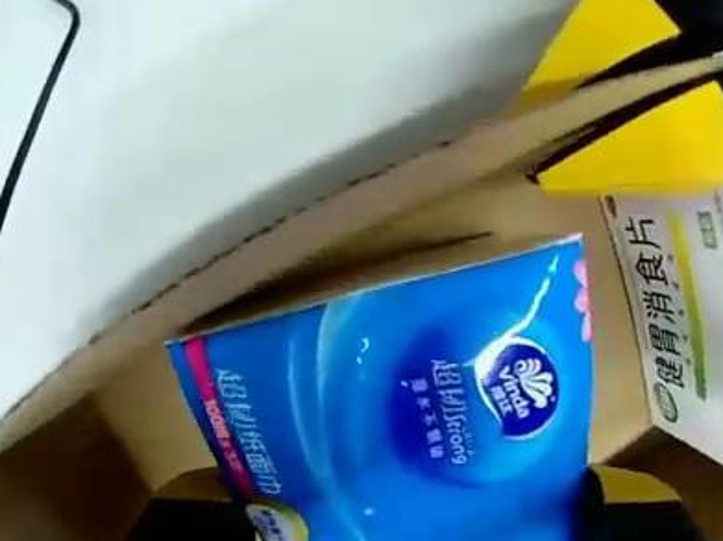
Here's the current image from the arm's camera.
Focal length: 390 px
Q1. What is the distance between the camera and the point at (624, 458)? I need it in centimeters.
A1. Approximately 13.2 centimeters.

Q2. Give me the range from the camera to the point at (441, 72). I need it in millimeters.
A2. It's roughly 127 millimeters from the lens.

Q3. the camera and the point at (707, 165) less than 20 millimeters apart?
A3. no

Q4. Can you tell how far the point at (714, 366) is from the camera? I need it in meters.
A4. 0.085 meters.

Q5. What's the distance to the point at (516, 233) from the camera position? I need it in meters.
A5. Close to 0.126 meters.

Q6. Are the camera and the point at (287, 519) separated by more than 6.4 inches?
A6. no

